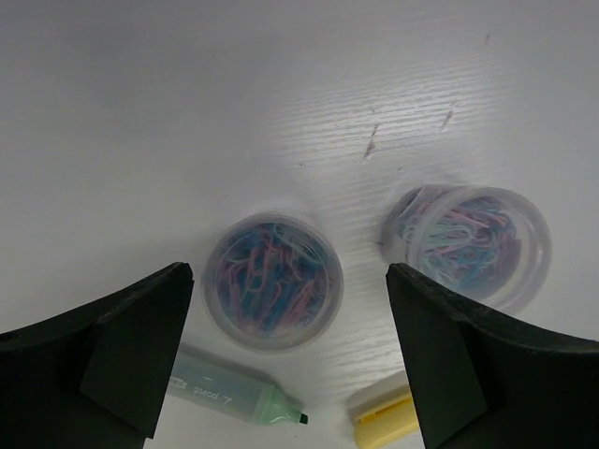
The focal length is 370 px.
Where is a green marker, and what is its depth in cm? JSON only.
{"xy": [229, 393], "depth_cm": 19.2}
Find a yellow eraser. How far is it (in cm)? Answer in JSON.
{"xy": [384, 416], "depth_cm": 19.4}
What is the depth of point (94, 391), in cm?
8.3
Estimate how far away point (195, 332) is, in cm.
20.0
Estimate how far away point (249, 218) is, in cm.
19.3
